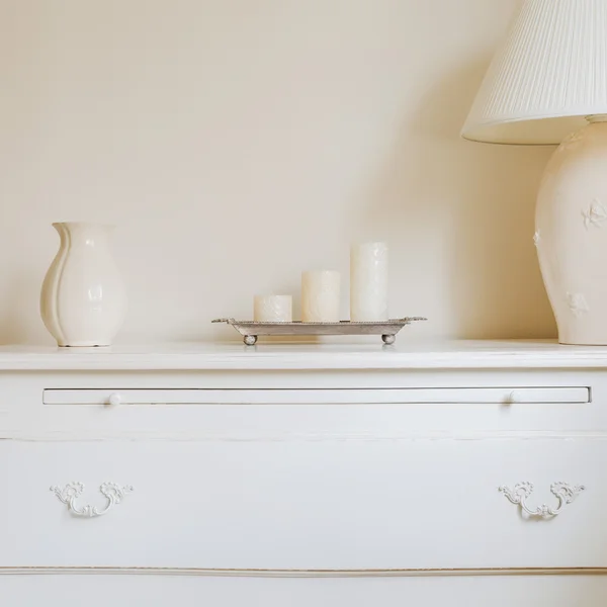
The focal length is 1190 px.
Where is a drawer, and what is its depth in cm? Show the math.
Position in the image: (310, 395)
Edge pixels: (42, 399), (589, 395)
Size in the image = sqrt((589 - 42)^2 + (399 - 395)^2) = 547 px
Physical size: about 94.4 cm
Depth = focal length * physical size / size in the image = 1190 * 94.4 / 547 = 205.4 cm
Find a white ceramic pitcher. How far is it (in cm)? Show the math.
Position in the image: (83, 287)
Edge pixels: (83, 223), (83, 345)
Size in the image = 345 - 223 = 122 px
Physical size: about 23.0 cm
Depth = focal length * physical size / size in the image = 1190 * 23.0 / 122 = 224.3 cm
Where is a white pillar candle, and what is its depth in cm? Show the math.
Position in the image: (368, 281)
Edge pixels: (368, 320), (369, 243)
Size in the image = sqrt((369 - 368)^2 + (320 - 243)^2) = 77 px
Physical size: about 14.6 cm
Depth = focal length * physical size / size in the image = 1190 * 14.6 / 77 = 225.6 cm
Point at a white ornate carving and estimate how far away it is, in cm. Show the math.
Position in the image: (543, 509)
Edge pixels: (501, 492), (585, 488)
Size in the image = sqrt((585 - 501)^2 + (492 - 488)^2) = 84 px
Physical size: about 14.4 cm
Depth = focal length * physical size / size in the image = 1190 * 14.4 / 84 = 204.0 cm
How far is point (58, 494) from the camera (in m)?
2.05
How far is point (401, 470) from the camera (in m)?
2.05
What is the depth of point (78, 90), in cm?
249.9
